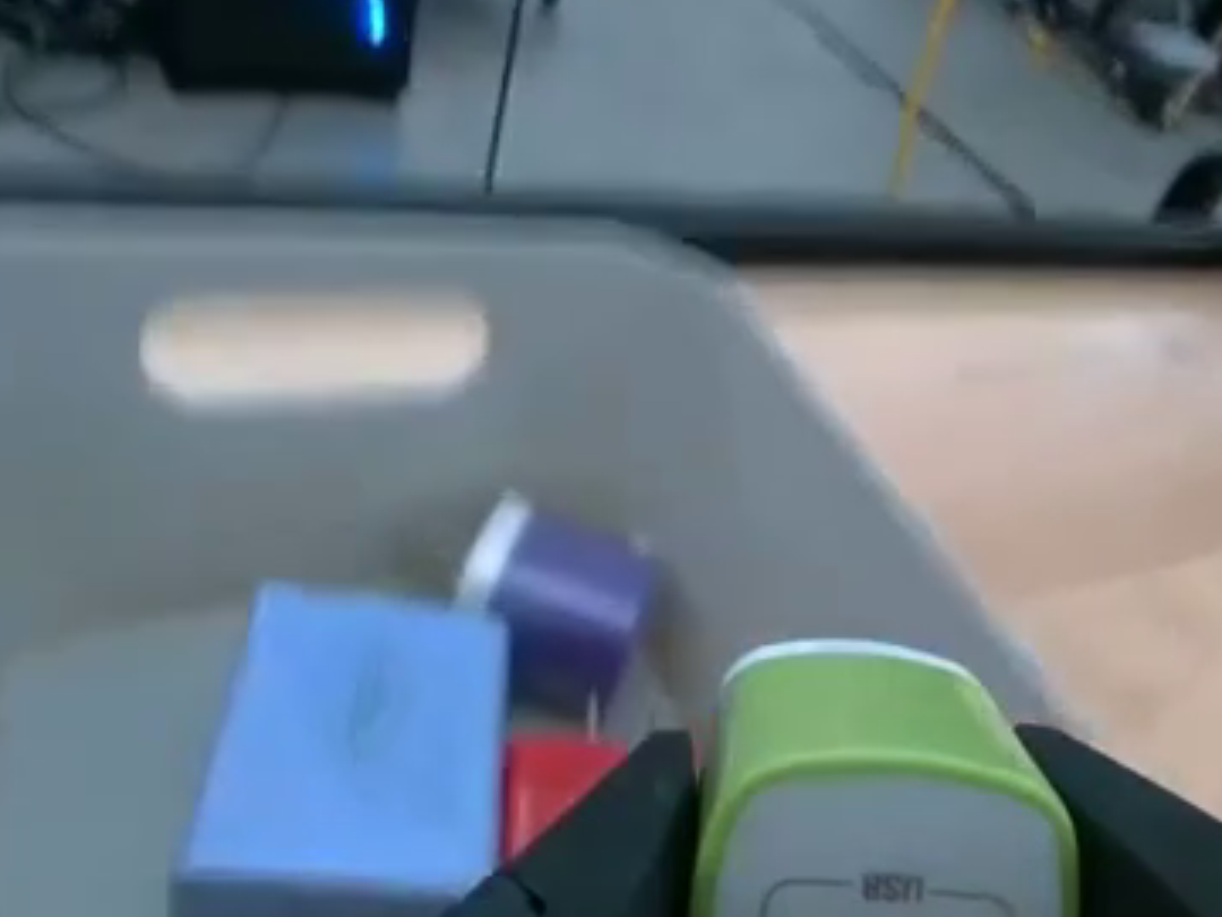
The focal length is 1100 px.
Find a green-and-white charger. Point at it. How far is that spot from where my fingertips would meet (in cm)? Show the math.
Where the fingertips would meet: pixel (847, 768), depth ≈ 11.0 cm
Green-and-white charger: pixel (884, 884), depth ≈ 8.0 cm
Forward = object depth − fingertip depth = 8.0 − 11.0 = -3.0 cm
Right of the fingertips ≈ 0.0 cm
Down from the fingertips ≈ 0.3 cm
Total distance = √(forward² + right² + down²) = √((-3.0)² + 0.0² + 0.3²) = 3.0 cm
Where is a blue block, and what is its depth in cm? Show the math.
Position in the image: (347, 816)
Edges: (211, 765), (500, 801)
Apparent span = √((500 − 211)² + (801 − 765)²) = 291 px
Actual span ≈ 4.4 cm
Distance from the camera = focal length × actual span ÷ apparent span = 1100 × 4.4 ÷ 291 = 16.6 cm
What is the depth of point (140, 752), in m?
0.194
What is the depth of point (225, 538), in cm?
21.2
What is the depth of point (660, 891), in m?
0.078
